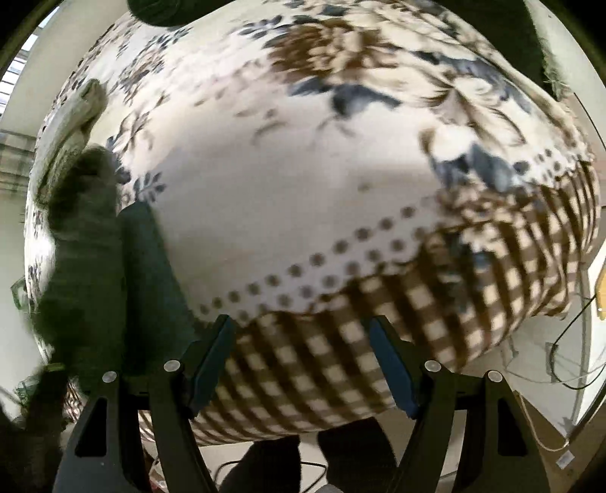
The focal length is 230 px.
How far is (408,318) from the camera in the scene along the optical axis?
0.526 feet

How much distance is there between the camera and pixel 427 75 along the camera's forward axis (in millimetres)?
173

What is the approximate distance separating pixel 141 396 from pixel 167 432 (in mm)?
25

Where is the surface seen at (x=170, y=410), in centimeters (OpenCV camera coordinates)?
(-3.6, 4.2, 4.6)

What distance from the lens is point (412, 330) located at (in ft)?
0.52

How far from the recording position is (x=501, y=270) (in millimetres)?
142

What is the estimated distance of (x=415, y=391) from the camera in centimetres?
5.9

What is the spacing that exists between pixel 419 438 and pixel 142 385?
87 millimetres

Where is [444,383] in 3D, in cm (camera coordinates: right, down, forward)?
(4.6, 4.1, 5.6)

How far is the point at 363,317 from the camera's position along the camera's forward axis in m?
0.17

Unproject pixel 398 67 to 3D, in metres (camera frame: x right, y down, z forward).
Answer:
(0.110, -0.214, 0.181)

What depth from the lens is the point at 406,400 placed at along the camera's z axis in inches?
2.43

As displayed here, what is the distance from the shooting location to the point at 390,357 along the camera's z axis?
0.08m

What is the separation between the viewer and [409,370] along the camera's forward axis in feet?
0.22
